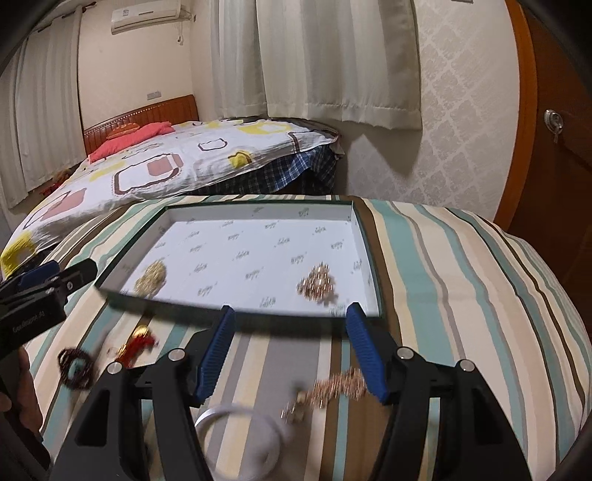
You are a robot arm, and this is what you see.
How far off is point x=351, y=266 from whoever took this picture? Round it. I'd say 27 centimetres.
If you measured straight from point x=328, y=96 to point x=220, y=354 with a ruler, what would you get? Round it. 96 centimetres
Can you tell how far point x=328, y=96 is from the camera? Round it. 78 centimetres.
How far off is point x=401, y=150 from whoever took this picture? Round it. Close to 74 centimetres.
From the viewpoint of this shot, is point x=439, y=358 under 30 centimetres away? yes
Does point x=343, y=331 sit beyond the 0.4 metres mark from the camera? no
